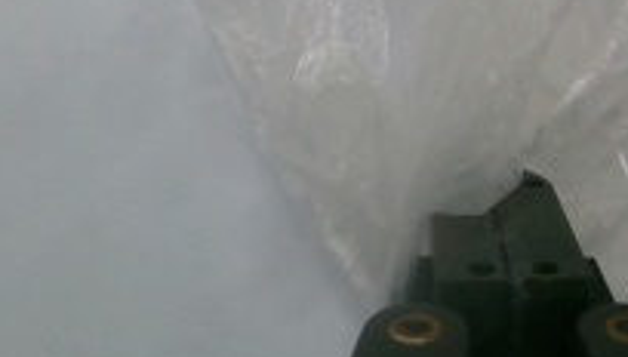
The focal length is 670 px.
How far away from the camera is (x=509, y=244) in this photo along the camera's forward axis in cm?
8.5

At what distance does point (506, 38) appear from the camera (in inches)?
5.08

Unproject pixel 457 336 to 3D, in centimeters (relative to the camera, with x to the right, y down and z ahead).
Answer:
(1.5, 1.6, 6.8)

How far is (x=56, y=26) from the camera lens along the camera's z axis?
0.144 meters

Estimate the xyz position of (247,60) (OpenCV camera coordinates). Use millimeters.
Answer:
(-12, -23, 135)

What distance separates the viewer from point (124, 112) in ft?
0.449

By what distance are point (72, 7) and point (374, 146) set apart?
0.070 metres

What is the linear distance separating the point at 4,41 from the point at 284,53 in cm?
5.5

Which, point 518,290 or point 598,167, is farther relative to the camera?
point 598,167

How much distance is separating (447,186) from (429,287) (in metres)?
0.040

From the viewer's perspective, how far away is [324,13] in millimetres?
143

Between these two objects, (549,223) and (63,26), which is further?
(63,26)

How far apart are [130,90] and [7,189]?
29mm

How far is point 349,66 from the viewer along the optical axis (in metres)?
0.136

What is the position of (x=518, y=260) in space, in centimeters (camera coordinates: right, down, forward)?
(2.6, 1.0, 8.0)

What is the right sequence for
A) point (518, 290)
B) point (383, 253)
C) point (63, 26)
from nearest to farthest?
point (518, 290)
point (383, 253)
point (63, 26)

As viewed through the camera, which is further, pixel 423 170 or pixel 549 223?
pixel 423 170

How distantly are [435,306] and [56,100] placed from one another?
0.308 feet

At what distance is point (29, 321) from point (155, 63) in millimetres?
55

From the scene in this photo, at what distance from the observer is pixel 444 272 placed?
8.0 cm

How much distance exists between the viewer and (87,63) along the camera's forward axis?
0.462 ft

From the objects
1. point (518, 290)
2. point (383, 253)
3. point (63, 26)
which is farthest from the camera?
point (63, 26)

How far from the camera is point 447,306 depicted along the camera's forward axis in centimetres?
7.9
